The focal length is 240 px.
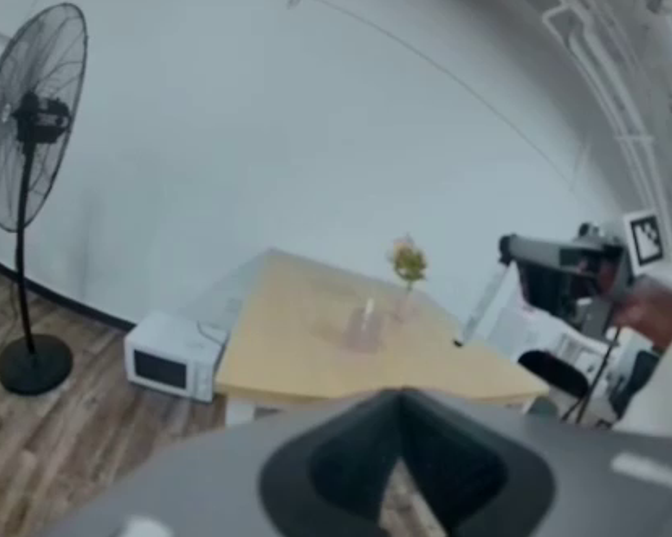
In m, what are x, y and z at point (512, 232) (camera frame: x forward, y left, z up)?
(1.523, -1.320, 0.285)

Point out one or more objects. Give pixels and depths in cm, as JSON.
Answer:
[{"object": "pen holder", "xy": [363, 327], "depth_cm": 56.2}]

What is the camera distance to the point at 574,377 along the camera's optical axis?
0.791 m

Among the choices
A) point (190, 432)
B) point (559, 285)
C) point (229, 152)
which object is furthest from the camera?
point (229, 152)

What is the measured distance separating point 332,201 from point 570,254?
1195 mm

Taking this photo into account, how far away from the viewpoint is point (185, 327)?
1217mm

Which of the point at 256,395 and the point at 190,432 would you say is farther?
the point at 190,432

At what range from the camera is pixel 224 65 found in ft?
3.342

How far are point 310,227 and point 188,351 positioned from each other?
841mm

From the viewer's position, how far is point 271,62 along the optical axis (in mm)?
1050

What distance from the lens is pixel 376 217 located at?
1346 mm

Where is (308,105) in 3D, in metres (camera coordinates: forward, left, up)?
(1.142, 0.172, 0.829)

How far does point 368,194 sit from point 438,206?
45.2cm

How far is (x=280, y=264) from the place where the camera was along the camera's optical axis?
1.090m

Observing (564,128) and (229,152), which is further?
(564,128)

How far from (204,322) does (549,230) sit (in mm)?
2650

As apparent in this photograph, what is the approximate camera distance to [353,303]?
0.913 m

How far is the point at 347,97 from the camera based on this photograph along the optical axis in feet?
3.778
